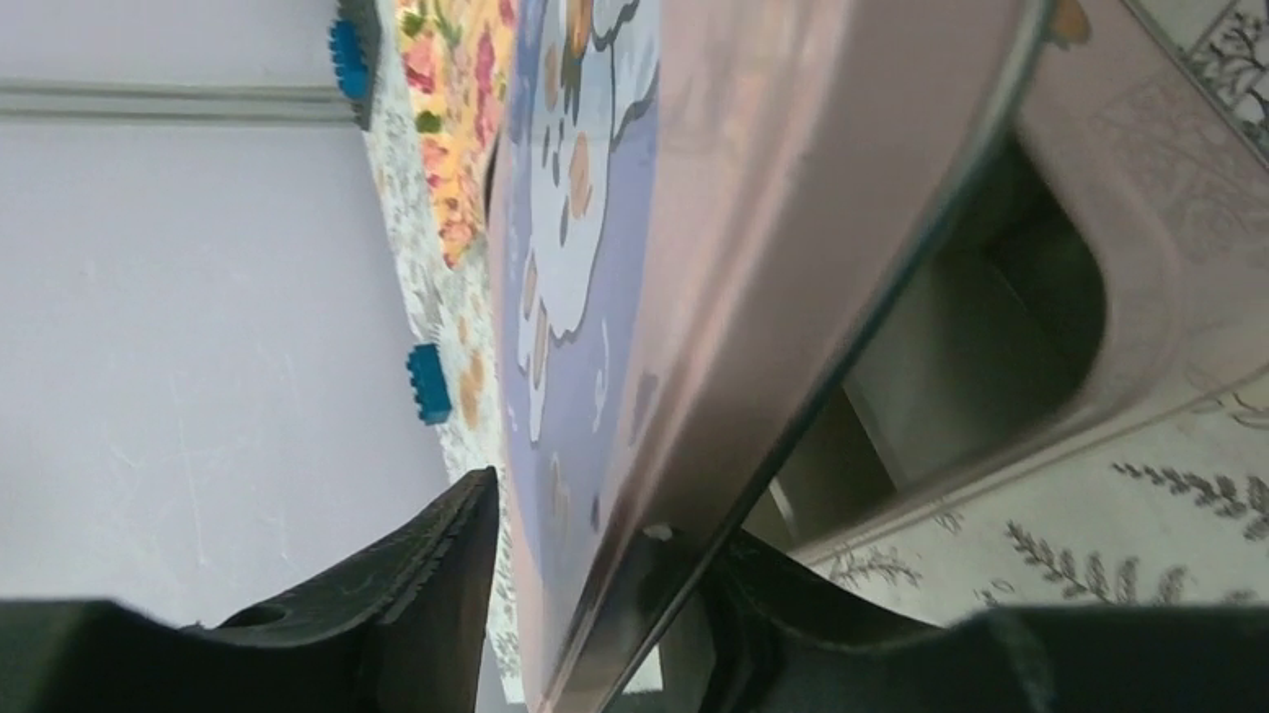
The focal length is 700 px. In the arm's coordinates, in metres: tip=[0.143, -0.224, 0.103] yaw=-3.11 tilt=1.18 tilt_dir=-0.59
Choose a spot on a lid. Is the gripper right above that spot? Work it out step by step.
Lid: at (747, 142)
Where the gripper would land: (876, 422)
Offset right in the image ≈ 0.079 m, ignoring height (the point only appears left of the landing spot because of the viewpoint)
Offset up in the image ≈ 0.065 m
Image right, in the arm's axes = (cos(yaw), sin(yaw)) = (cos(-3.11), sin(-3.11)) = (-1.000, -0.032)
Image up, in the arm's axes = (-sin(yaw), cos(yaw)) = (0.032, -1.000)
Move = offset right * image right + offset up * image up = 0.079 * (-1.000, -0.032) + 0.065 * (0.032, -1.000) = (-0.077, -0.068) m
Target = tip + move = (0.143, -0.224) + (-0.077, -0.068) = (0.066, -0.292) m
Distance to move = sqrt((-0.077)^2 + (-0.068)^2) = 0.103 m
Lined up (within 0.02 m)? 0.103 >= 0.02, so no
